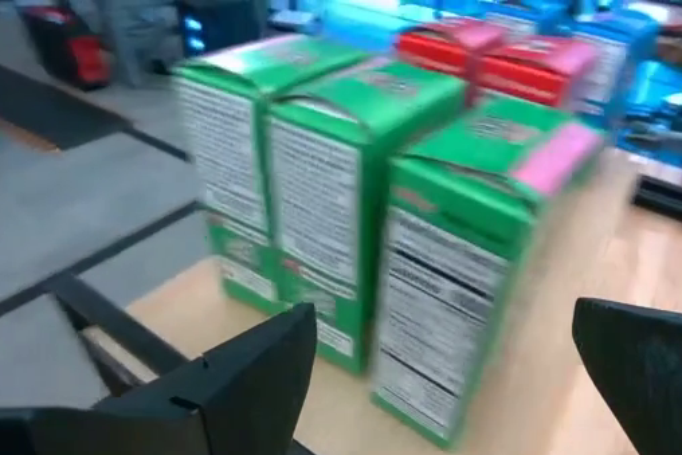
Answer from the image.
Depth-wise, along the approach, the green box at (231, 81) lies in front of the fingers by 74 millimeters.
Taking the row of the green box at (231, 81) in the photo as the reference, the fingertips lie below it.
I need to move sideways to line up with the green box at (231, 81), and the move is 74 millimeters left.
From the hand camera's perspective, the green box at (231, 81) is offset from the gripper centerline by 58 millimeters up.
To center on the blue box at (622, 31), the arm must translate right.
